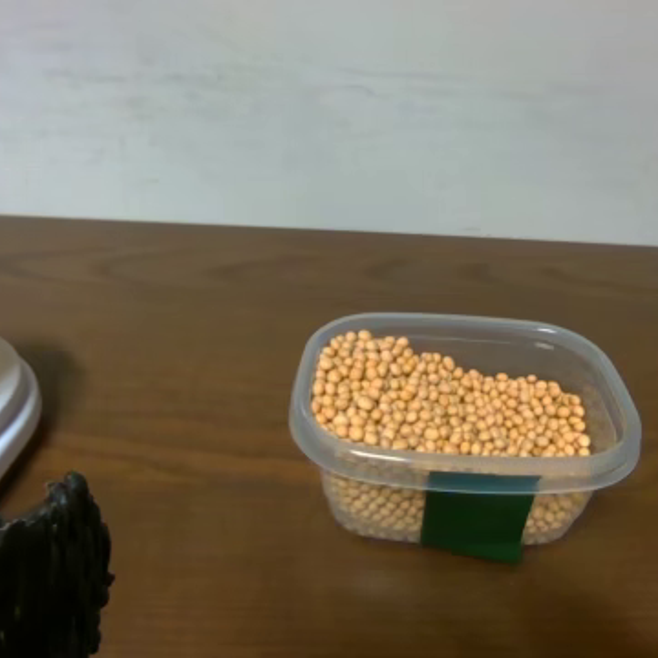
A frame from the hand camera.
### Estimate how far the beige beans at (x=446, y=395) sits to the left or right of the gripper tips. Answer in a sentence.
Measured sideways from the fingers, the position of the beige beans at (x=446, y=395) is 30 mm to the right.

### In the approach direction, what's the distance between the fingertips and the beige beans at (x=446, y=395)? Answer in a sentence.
Projected onto the approach axis, the distance from the fingertips to the beige beans at (x=446, y=395) comes to 193 mm.

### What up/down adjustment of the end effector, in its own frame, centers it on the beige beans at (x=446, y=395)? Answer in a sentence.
The gripper's vertical error to the beige beans at (x=446, y=395), expressed in its own frame, is 89 mm down.

